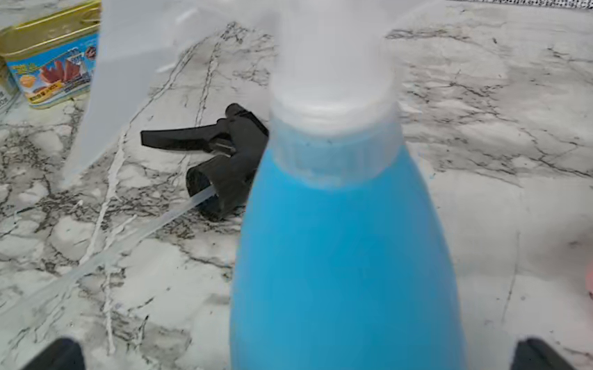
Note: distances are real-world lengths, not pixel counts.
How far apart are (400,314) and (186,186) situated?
0.186 meters

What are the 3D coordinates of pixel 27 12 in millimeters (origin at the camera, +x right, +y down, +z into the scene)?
(-313, -188, 522)

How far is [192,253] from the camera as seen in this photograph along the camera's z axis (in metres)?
0.267

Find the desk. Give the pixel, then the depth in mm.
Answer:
[481,76], 345 mm

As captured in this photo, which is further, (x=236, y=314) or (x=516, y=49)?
(x=516, y=49)

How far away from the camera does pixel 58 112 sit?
0.377 metres

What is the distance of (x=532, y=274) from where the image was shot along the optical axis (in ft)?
0.768

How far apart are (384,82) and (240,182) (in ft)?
0.616

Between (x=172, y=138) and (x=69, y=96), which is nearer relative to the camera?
(x=172, y=138)

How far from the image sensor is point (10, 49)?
35.3cm

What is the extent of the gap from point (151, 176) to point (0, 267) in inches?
3.70

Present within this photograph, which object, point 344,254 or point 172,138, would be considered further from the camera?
point 172,138

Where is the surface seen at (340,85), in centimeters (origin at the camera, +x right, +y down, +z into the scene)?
(0.9, -2.0, 9.5)

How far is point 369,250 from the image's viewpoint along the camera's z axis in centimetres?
11.1

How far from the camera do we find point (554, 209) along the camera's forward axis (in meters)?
0.258

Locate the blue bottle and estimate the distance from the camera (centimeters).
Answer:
[347,313], 11.6 centimeters

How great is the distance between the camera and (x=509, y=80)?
13.38 inches

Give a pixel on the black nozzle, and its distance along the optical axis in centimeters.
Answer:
(222,148), 30.7 centimeters

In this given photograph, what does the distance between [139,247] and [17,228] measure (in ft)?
0.280

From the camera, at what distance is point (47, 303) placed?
25.6cm
